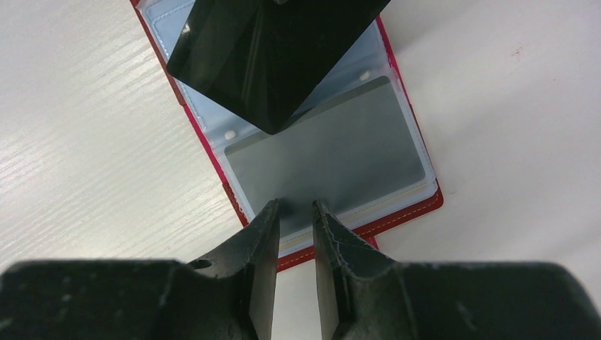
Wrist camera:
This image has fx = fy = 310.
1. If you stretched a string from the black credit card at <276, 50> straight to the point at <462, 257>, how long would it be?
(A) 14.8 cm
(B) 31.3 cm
A
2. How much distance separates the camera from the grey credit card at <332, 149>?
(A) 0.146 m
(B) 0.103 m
A
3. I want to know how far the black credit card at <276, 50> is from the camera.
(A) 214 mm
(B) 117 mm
B
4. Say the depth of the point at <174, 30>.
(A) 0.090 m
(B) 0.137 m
B
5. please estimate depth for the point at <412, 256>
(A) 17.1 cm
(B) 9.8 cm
A
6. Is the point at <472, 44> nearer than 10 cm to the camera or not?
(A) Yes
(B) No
B
